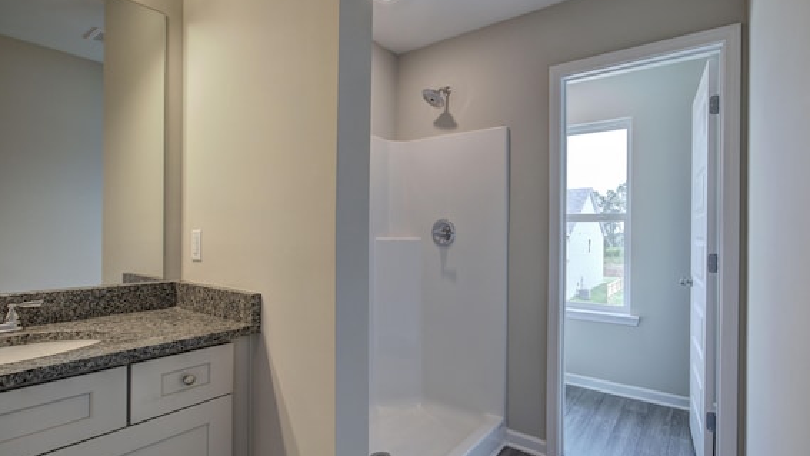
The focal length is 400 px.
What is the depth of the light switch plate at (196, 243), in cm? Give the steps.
Endpoints: (196, 229), (196, 262)
Actual size: about 12.8 cm
Size in pixels = 262 - 229 = 33 px
Distance from the camera = focal length * actual size / size in pixels = 400 * 12.8 / 33 = 155.2 cm
